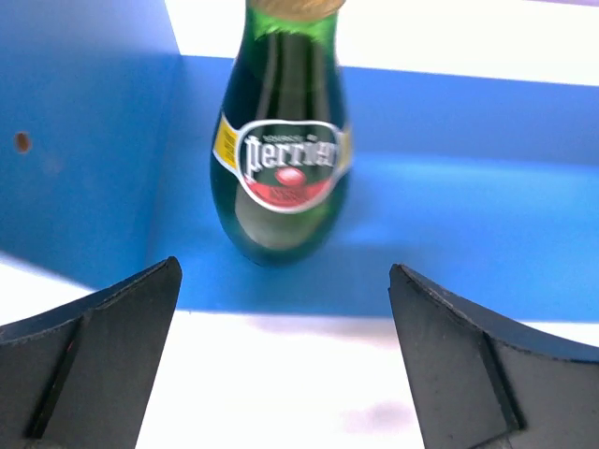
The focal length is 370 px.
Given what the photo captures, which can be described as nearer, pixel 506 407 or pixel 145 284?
pixel 506 407

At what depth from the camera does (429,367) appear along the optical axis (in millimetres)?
105

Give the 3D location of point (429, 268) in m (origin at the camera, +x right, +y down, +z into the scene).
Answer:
(0.089, 0.028, 0.247)

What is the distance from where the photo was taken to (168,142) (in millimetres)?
260

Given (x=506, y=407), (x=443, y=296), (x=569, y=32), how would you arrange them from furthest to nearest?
(x=569, y=32) > (x=443, y=296) > (x=506, y=407)

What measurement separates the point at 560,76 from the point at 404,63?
14.1cm

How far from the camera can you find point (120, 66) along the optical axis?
0.182m

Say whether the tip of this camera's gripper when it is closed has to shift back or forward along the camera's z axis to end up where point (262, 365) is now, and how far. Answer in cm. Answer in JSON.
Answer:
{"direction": "forward", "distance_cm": 7.7}

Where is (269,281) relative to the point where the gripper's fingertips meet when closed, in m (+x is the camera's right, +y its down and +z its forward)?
(-0.013, 0.017, 0.087)

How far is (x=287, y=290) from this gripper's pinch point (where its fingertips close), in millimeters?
89

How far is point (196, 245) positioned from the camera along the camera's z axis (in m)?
0.240

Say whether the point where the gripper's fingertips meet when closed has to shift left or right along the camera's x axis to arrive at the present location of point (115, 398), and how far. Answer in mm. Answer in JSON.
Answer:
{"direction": "left", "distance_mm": 44}

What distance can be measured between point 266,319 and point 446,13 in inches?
12.74

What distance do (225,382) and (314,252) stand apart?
0.323ft

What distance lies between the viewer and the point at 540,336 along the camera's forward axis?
8.0 centimetres

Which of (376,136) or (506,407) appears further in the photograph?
(376,136)

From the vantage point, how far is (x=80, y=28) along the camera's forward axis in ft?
0.471

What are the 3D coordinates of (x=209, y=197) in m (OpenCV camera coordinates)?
(-0.061, -0.020, 0.253)

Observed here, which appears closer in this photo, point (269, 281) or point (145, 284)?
point (145, 284)

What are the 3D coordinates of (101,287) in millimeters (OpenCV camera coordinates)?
(-96, 30, 178)

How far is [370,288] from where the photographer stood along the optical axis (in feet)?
0.787

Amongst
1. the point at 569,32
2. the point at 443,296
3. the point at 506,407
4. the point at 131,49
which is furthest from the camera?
the point at 569,32

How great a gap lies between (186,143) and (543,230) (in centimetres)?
26.7

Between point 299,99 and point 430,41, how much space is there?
271 millimetres

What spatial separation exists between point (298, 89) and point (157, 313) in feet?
0.294

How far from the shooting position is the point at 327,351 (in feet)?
0.761

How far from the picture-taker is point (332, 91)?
0.411 ft
